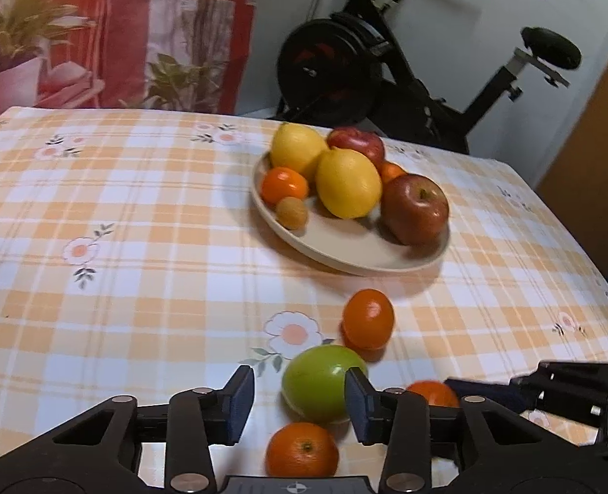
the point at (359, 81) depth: 125.0 cm
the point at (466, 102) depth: 130.1 cm
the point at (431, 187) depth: 31.5 cm
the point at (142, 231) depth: 27.8 cm
